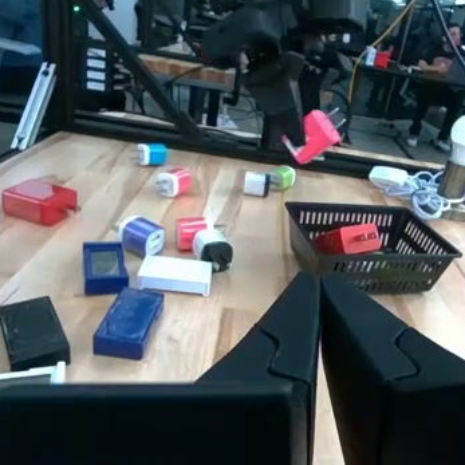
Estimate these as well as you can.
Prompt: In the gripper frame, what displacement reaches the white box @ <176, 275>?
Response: 4.3 inches to the left, then 4.7 inches down, then 9.7 inches forward.

